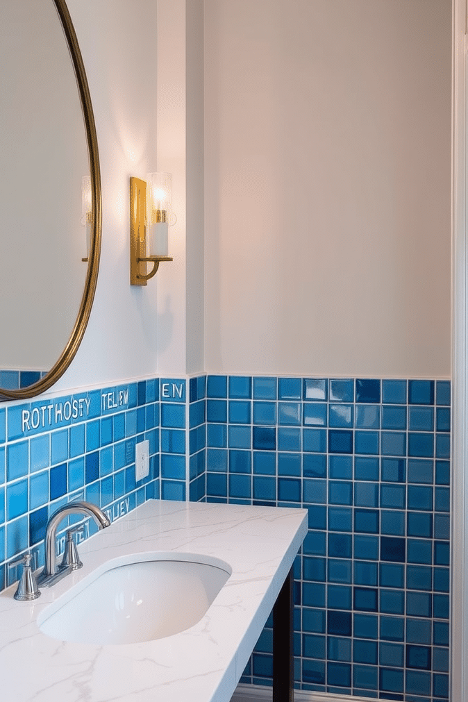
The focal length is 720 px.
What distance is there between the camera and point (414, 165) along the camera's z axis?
7.89 feet

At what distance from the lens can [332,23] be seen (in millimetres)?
2482

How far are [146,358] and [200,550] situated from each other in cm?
79

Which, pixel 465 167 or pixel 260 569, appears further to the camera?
pixel 465 167

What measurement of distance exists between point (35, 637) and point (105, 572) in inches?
15.3

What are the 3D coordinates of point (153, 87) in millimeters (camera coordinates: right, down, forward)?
(-265, -865, 2419)

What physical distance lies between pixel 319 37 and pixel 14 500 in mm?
1836

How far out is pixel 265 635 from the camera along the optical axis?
8.28ft

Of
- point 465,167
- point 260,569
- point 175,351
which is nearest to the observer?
point 260,569

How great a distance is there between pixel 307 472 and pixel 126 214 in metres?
1.06

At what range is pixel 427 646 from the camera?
94.0 inches

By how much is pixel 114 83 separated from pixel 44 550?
51.8 inches

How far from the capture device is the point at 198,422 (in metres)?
2.54

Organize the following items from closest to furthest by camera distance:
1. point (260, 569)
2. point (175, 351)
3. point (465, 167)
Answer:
point (260, 569)
point (465, 167)
point (175, 351)

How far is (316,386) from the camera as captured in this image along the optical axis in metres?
2.49

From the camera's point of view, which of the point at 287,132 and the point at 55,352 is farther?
the point at 287,132

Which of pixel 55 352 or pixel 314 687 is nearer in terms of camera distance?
pixel 55 352

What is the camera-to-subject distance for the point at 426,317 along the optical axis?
2396 millimetres

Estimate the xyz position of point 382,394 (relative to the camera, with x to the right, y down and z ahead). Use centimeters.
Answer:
(51, 15, 243)

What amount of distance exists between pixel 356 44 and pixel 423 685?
218cm

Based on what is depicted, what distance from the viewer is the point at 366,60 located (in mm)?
2447

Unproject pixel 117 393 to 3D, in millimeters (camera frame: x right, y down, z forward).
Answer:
(-335, 123, 2102)

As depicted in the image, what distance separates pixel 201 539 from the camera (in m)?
1.83
